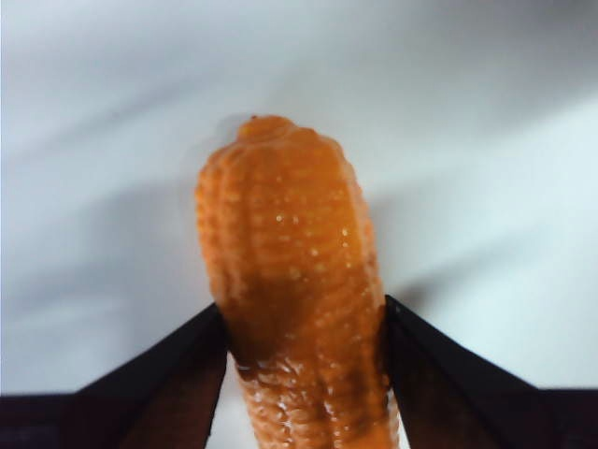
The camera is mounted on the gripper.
The range from the camera to the corn at pixel x=285, y=216 is 10cm.
The z-distance from the camera to the point at x=19, y=272 is 15cm.
Seen from the camera, of the point at x=199, y=24 and the point at x=302, y=183 the further one is the point at x=199, y=24.
From the corn at pixel x=285, y=216 to the point at x=199, y=24 it is 9cm.
